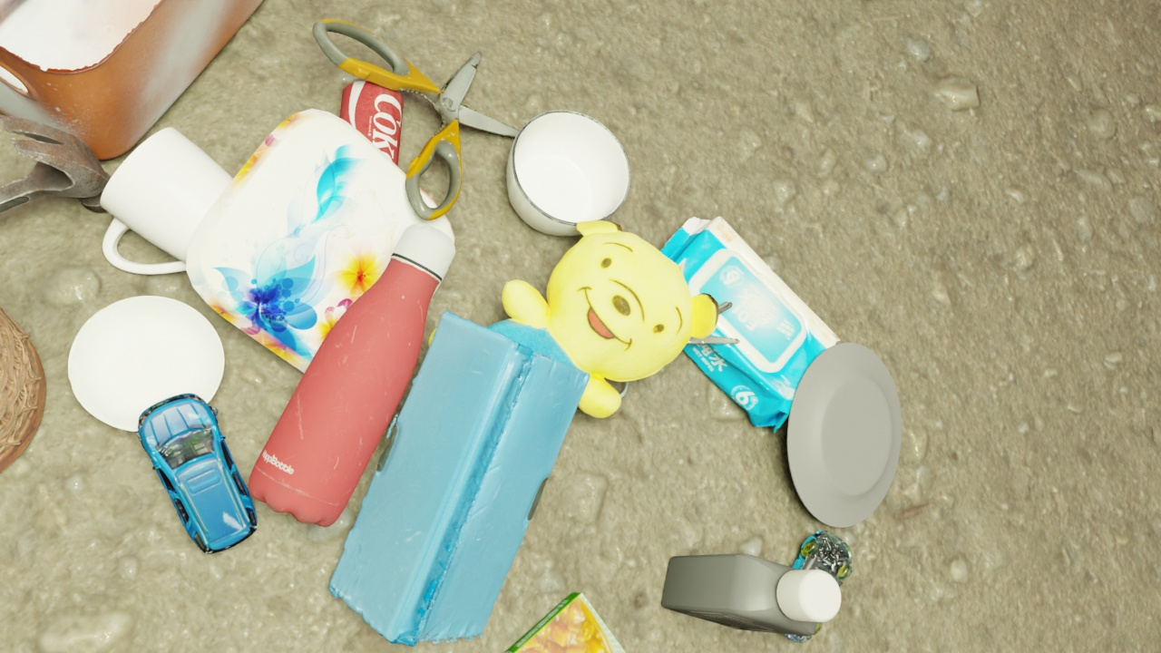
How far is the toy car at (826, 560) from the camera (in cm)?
76.8
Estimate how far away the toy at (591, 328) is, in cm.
70.9
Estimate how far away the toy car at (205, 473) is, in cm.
60.3
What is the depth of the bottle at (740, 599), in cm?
67.0
